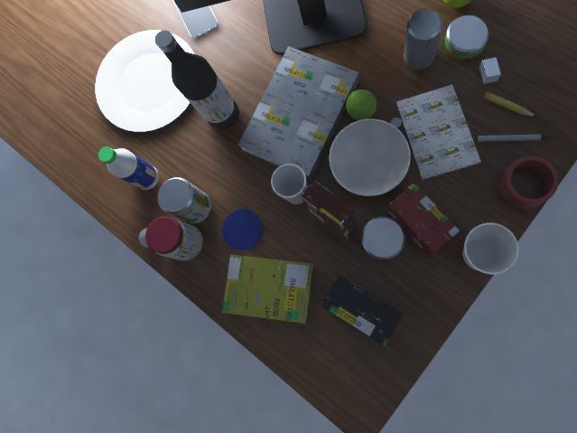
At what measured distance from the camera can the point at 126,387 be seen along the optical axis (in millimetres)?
1644

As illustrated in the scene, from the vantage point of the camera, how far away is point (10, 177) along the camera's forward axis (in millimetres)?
1895

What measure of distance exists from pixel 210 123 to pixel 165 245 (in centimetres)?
29.4

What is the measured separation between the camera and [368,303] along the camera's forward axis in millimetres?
845

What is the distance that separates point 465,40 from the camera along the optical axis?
947 millimetres

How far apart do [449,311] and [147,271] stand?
116.4cm

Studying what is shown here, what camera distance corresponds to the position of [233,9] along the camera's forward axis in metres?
1.10

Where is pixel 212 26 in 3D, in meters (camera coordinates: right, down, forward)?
(-0.176, -0.442, 1.093)

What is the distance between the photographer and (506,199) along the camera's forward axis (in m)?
0.90

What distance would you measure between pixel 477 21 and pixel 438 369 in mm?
1035

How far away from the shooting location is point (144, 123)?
3.516ft

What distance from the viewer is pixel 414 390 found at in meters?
1.47

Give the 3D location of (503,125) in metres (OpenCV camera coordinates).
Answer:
(0.440, -0.187, 0.934)

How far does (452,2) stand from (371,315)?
26.44 inches

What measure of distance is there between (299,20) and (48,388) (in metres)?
1.51

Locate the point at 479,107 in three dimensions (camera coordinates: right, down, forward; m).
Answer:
(0.396, -0.227, 0.950)

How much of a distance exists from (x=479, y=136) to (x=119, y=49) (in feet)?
2.77

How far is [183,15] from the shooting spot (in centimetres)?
111.3
